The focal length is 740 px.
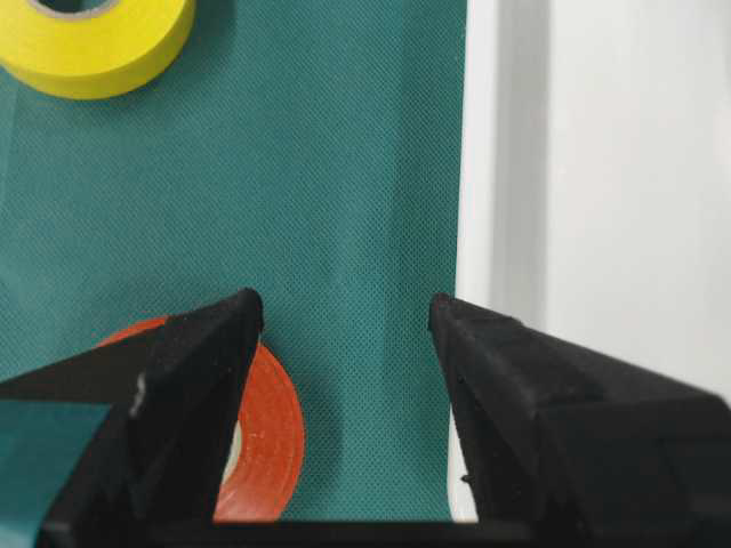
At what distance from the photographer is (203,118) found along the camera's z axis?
25.4 cm

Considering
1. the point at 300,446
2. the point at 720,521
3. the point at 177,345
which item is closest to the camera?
the point at 720,521

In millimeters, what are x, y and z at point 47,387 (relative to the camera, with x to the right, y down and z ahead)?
(-39, 13, 91)

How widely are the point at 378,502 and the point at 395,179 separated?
0.109 metres

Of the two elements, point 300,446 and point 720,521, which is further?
point 300,446

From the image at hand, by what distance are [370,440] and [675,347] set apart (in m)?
0.111

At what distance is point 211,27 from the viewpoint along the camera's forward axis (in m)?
0.259

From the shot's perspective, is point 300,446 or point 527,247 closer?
point 300,446

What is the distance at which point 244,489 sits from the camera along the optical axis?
21.8 centimetres

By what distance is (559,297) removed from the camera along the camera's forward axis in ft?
0.840

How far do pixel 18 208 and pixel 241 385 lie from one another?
14.2 cm

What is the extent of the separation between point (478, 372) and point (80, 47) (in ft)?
0.587

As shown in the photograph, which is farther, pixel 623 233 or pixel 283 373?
pixel 623 233

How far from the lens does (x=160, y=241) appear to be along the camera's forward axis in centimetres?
24.6

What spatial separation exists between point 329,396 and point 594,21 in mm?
168

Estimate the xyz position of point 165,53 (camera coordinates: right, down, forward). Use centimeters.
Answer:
(-6.5, -7.6, 24.5)

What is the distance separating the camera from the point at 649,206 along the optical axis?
10.43 inches

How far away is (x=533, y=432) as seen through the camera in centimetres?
9.6

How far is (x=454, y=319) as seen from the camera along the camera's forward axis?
13.5cm

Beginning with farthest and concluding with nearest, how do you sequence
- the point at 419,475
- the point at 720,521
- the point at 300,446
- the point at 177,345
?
the point at 419,475, the point at 300,446, the point at 177,345, the point at 720,521

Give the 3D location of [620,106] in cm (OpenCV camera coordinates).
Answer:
(9.4, -6.5, 27.0)

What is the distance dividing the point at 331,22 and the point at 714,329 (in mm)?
174

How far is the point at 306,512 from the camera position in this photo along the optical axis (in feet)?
0.779
